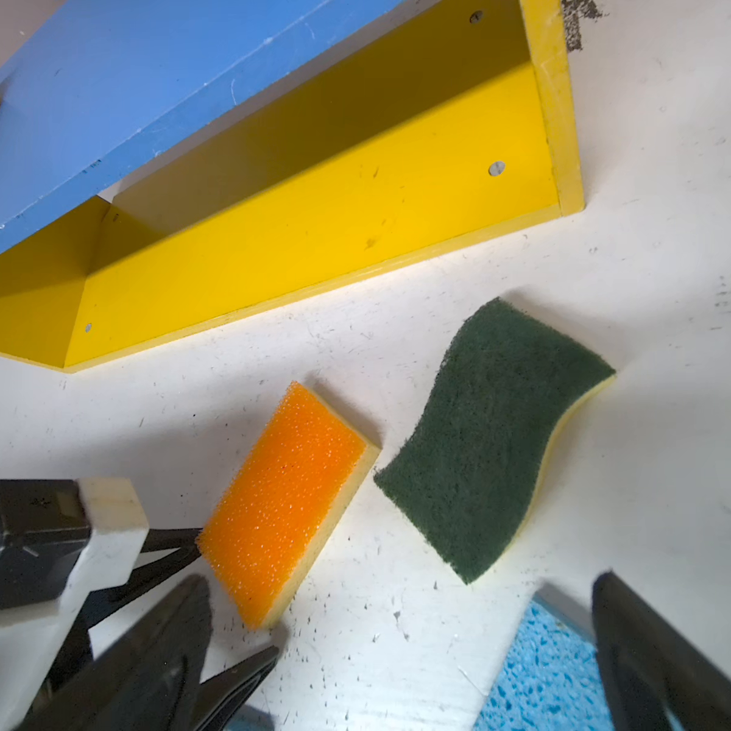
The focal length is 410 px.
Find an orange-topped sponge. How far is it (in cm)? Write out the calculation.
Pixel: (300, 478)
Edges: (229, 593), (337, 415)
Apparent size = √((337 - 229)² + (593 - 415)²) = 208 px
True size ≈ 11.5 cm
Distance from the camera = focal length · true size / apparent size = 410 · 11.5 / 208 = 22.7 cm
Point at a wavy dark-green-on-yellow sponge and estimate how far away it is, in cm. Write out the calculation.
Pixel: (515, 376)
Edges: (423, 535), (551, 328)
Apparent size = √((551 - 423)² + (535 - 328)²) = 243 px
True size ≈ 10.9 cm
Distance from the camera = focal length · true size / apparent size = 410 · 10.9 / 243 = 18.4 cm
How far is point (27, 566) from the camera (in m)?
0.14
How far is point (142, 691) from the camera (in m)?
0.07
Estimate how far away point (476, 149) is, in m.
0.26
